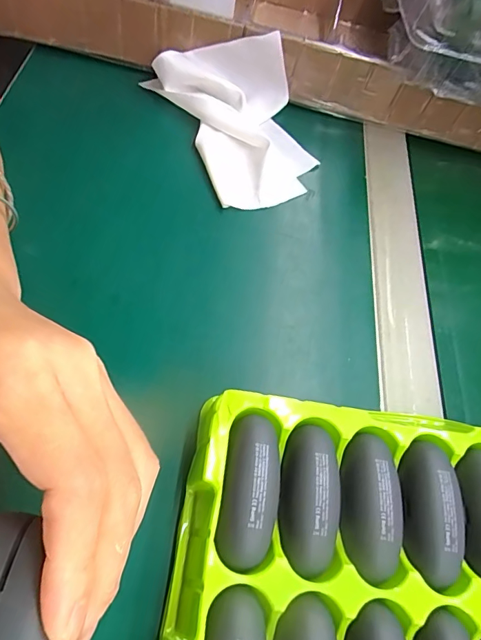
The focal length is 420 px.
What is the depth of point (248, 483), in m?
0.185
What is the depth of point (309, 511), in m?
0.188
